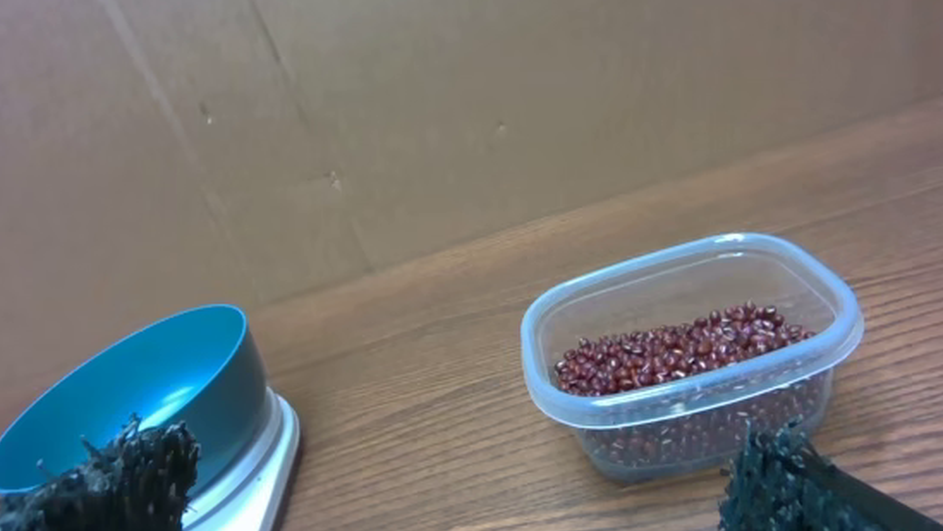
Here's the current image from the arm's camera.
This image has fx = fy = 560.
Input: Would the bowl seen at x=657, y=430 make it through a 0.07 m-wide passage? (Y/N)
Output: N.
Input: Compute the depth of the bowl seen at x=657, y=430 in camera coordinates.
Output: Around 0.260 m.
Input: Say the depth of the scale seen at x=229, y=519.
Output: Looks like 0.338 m.
